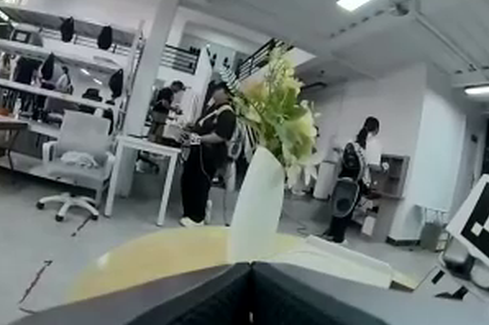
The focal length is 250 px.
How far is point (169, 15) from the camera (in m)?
2.987
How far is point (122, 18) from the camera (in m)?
5.431
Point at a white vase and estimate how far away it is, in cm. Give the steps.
Position in the image: (255, 212)
Opposite edges: (237, 201), (280, 212)
Span in pixels = √((280 − 237)² + (212 − 201)²) = 44 px
True span ≈ 7.0 cm
Distance from the camera = focal length × true span ÷ span in pixels = 250 × 7.0 ÷ 44 = 39.8 cm
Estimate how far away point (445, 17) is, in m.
2.378
